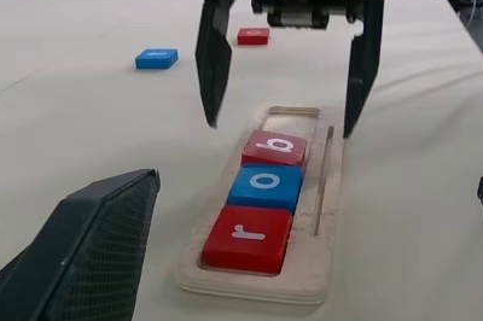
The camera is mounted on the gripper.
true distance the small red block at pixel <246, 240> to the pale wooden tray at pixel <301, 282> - 2.7 cm
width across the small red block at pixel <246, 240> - 3.0 cm
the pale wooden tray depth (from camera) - 17.0 cm
